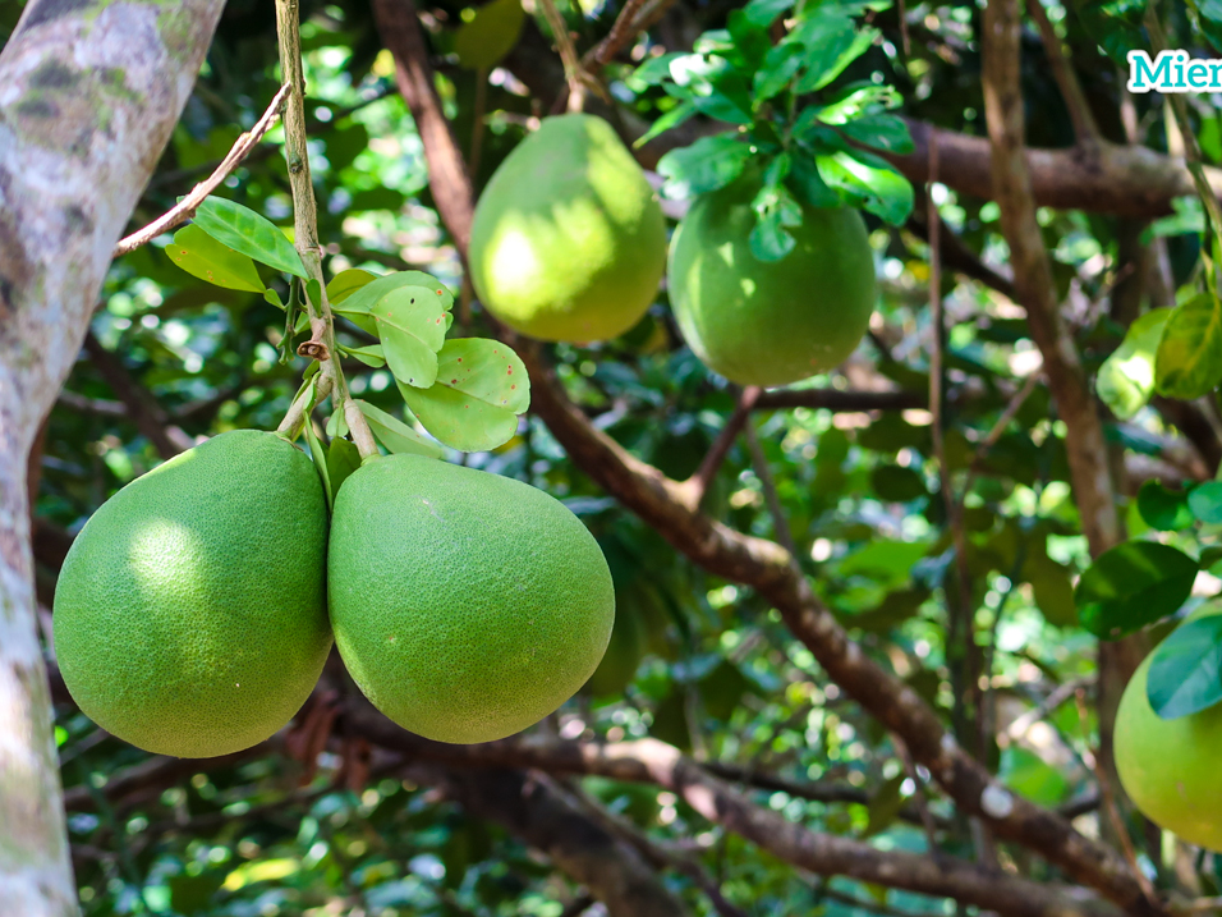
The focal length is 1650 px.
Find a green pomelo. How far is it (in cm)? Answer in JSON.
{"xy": [198, 597], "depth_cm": 81.8}
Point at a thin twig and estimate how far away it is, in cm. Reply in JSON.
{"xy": [206, 184], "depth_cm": 83.6}
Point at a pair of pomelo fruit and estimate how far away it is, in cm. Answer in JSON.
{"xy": [309, 578], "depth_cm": 86.6}
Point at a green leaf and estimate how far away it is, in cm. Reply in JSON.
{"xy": [1212, 660], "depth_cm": 128.1}
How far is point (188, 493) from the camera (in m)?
0.84
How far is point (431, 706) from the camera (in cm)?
84.5
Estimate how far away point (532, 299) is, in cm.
143.7
